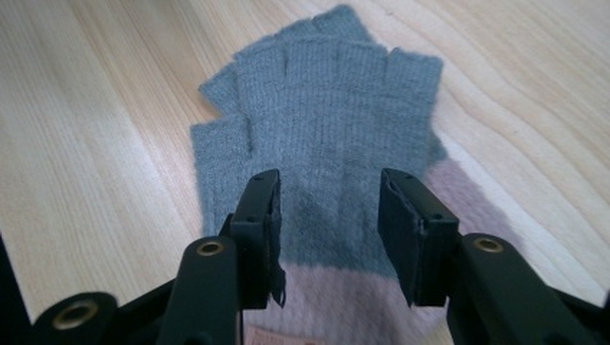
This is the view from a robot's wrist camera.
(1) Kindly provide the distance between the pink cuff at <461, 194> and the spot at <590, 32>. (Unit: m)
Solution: 0.117m
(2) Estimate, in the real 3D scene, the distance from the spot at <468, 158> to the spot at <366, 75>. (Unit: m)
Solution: 0.065m
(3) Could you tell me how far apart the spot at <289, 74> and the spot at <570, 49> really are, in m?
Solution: 0.145m
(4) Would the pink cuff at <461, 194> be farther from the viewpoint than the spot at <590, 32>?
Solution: no
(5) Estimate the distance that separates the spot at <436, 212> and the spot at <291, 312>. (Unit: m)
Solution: 0.072m
